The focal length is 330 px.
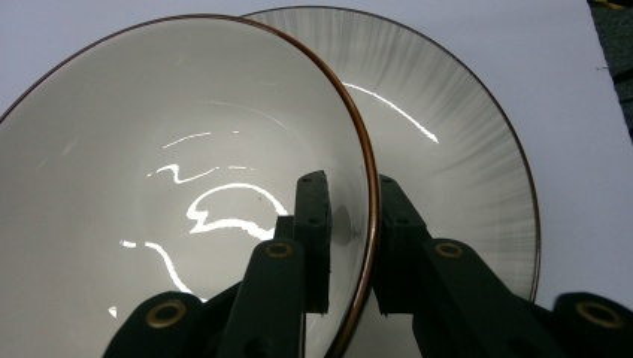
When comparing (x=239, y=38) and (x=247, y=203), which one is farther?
(x=247, y=203)

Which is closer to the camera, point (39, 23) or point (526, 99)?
point (526, 99)

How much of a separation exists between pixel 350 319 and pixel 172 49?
93 mm

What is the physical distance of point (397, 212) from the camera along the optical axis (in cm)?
7.4

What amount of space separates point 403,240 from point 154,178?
0.10 metres

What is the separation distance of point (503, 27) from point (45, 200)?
20.2 centimetres

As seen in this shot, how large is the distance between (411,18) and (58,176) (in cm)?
17.0

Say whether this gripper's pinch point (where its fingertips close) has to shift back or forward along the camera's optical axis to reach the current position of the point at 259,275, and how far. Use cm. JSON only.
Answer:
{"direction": "back", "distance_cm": 5.5}

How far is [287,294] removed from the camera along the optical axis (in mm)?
53

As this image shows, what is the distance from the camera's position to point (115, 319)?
105 millimetres

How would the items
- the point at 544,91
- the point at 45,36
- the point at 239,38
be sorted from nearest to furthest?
1. the point at 239,38
2. the point at 544,91
3. the point at 45,36

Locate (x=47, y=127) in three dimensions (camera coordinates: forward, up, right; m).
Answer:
(0.098, 0.016, -0.082)

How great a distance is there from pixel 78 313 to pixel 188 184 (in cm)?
5.6

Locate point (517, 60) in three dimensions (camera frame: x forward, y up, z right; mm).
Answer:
(148, 55, 93)

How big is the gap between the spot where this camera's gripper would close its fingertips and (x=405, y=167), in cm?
3.7

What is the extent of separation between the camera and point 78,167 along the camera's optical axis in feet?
0.36

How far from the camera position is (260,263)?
61mm

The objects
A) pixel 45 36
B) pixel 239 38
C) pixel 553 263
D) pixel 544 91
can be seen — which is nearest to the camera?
pixel 239 38

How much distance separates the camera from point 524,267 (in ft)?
0.32

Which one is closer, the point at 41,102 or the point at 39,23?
the point at 41,102

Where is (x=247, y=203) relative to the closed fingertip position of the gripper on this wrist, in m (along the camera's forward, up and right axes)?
(0.016, -0.003, -0.036)

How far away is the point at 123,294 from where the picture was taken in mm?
112

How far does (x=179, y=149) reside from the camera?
0.409 ft

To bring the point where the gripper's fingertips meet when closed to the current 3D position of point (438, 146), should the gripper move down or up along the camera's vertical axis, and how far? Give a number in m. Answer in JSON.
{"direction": "up", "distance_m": 0.019}

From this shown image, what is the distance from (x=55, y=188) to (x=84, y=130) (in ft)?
0.07

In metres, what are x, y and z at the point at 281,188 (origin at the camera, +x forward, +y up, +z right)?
(0.125, -0.004, -0.013)

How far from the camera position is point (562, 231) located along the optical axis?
11.9 cm
